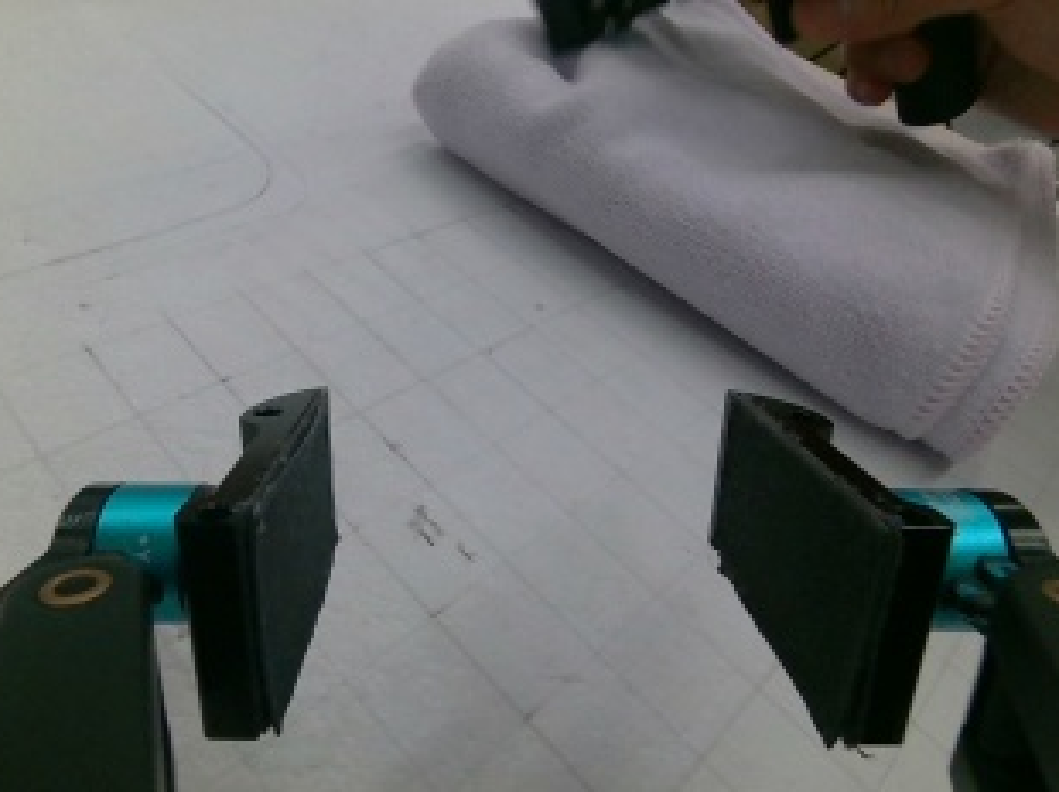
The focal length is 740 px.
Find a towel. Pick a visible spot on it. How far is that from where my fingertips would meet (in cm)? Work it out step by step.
Where the fingertips would meet: at (518, 458), depth ≈ 11.4 cm
Towel: at (756, 189), depth ≈ 20.5 cm
Ahead = object depth - fingertip depth = 20.5 - 11.4 = 9.1 cm
Right of the fingertips ≈ 7.4 cm
Down from the fingertips ≈ -6.9 cm
Distance = √(ahead² + right² + down²) = √(9.1² + 7.4² + (-6.9)²) = 13.6 cm
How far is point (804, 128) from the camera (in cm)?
23.0
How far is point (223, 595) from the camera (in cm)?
7.0
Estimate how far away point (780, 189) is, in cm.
20.6
